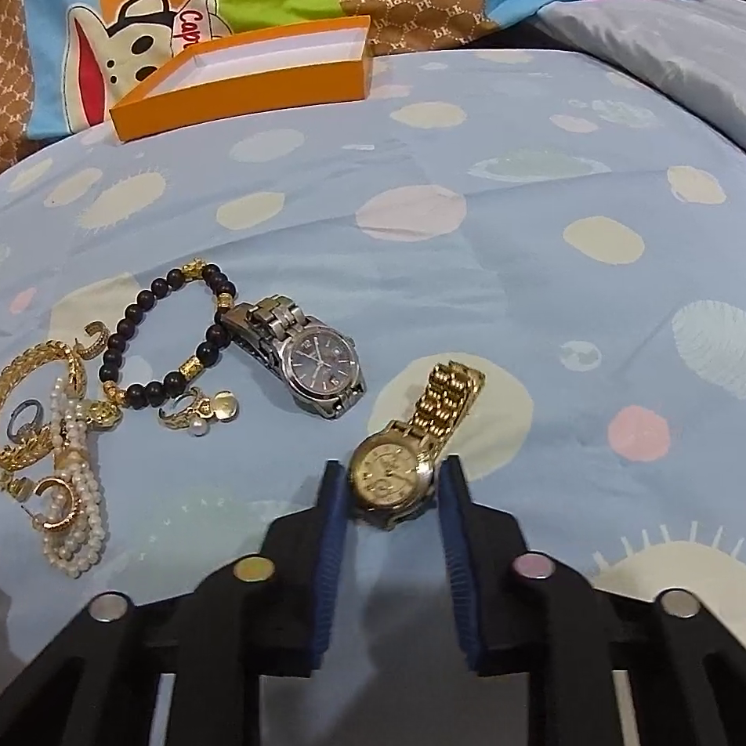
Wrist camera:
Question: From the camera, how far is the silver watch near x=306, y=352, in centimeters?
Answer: 14 centimeters

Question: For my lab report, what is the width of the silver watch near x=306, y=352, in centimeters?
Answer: 2 centimeters

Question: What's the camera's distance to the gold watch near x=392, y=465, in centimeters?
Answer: 12 centimeters

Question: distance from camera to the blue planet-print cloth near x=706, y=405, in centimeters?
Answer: 13 centimeters

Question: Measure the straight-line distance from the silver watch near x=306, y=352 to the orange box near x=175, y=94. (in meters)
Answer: 0.29 meters

